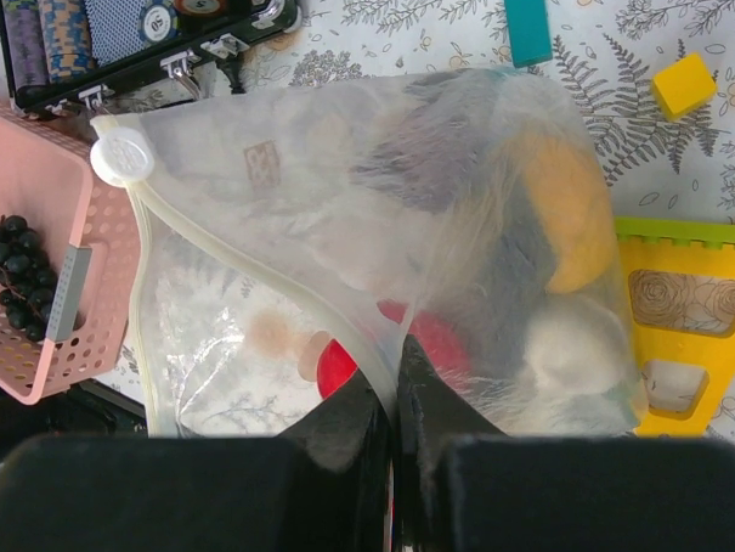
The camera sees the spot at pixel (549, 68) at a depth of 33.2 cm.
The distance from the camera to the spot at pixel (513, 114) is 27.5 cm.
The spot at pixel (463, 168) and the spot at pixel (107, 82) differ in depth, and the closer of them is the spot at pixel (463, 168).
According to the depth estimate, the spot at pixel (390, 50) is 37.8 cm from the camera.
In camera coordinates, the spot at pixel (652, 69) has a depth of 30.7 cm.
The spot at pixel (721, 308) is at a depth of 29.8 cm.
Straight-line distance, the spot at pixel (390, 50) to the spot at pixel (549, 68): 11.4 cm.
